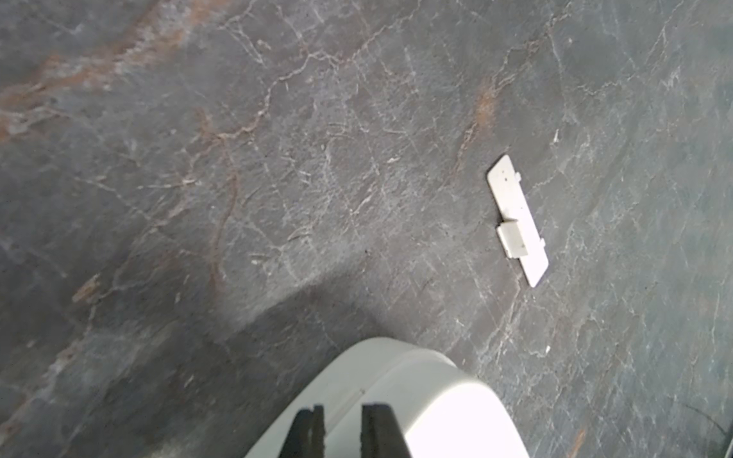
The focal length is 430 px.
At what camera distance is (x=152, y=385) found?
10.3 cm

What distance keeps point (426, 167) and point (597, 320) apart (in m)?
0.147

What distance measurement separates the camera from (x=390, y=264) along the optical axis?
149mm

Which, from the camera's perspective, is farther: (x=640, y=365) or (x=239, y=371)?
(x=640, y=365)

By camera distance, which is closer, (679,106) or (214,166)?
(214,166)

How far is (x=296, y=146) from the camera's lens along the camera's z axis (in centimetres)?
12.4

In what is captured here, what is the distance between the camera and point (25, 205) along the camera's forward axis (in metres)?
0.085

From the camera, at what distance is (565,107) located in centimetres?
21.6

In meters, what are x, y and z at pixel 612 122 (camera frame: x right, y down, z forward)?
(0.135, -0.057, 0.247)

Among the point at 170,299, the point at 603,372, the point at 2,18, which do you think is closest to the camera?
the point at 2,18

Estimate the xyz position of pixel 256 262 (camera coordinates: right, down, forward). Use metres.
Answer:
(-0.031, 0.008, 0.118)

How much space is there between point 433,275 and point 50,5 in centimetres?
13.6

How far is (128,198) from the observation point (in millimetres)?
97

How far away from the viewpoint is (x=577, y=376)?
23.2cm

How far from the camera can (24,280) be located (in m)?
0.086

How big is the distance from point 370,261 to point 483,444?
5.8 centimetres

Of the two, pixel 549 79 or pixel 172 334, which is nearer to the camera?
pixel 172 334

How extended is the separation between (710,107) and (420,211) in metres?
0.322

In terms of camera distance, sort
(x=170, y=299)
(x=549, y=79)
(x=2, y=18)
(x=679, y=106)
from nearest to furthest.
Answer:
(x=2, y=18) → (x=170, y=299) → (x=549, y=79) → (x=679, y=106)

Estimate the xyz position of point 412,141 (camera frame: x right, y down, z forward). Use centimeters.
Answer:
(1.6, -3.0, 15.3)

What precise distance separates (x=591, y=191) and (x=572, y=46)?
0.071 m

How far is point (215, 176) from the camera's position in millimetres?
109

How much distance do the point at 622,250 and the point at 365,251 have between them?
7.36 inches
